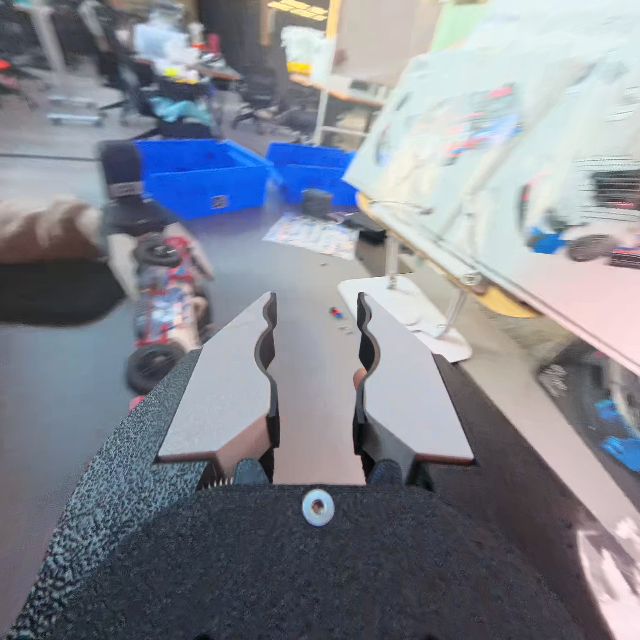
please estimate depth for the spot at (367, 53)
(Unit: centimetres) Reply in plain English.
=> Close to 245.5 cm.
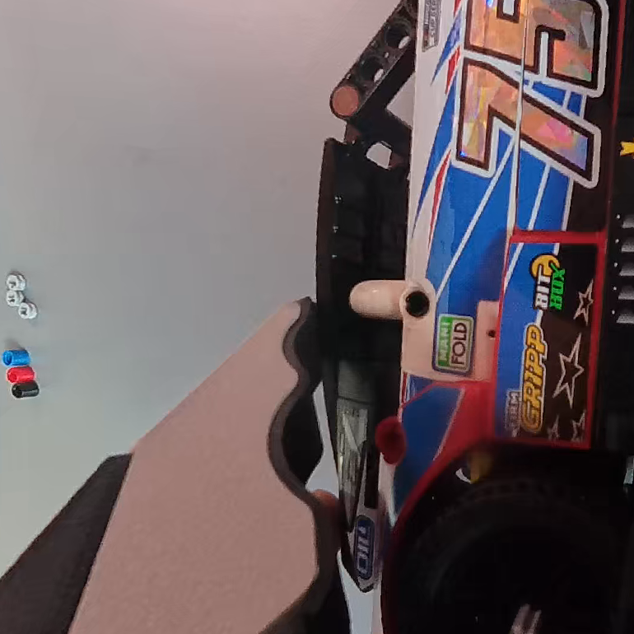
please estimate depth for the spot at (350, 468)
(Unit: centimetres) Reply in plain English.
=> Close to 13.6 cm.
